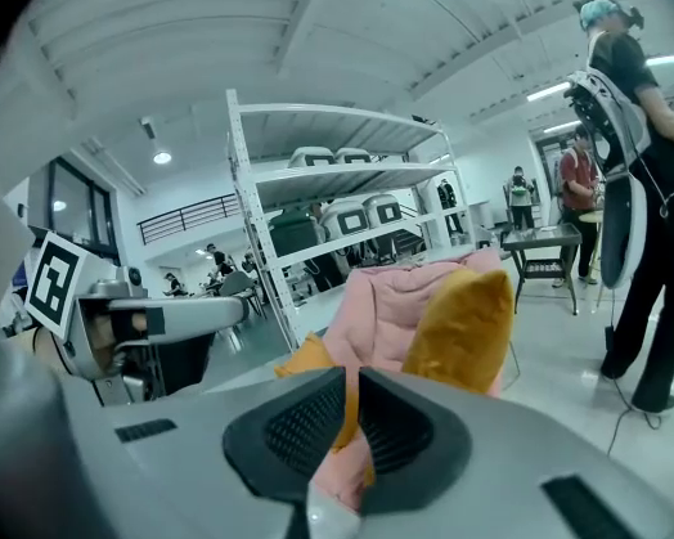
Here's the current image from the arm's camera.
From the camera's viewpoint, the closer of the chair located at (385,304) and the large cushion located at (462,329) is the large cushion.
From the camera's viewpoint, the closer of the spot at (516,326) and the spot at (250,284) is the spot at (516,326).
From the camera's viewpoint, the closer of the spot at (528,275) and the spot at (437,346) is the spot at (437,346).
